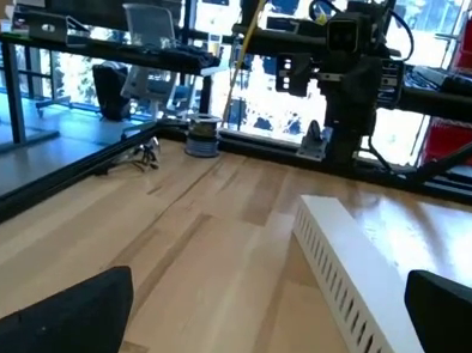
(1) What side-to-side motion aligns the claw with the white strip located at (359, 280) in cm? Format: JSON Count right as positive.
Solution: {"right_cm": 9.6}
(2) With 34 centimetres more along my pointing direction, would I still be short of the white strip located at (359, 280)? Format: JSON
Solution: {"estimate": false}
